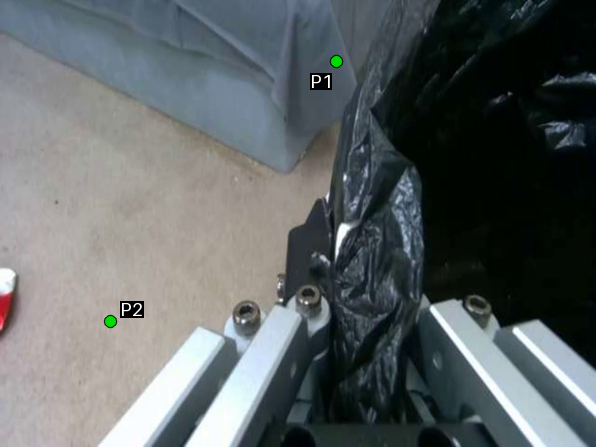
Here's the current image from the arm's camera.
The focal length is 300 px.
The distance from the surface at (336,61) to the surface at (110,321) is 19.2 inches.
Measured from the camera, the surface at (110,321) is 19.6 inches away.
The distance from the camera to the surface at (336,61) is 19.3 inches.
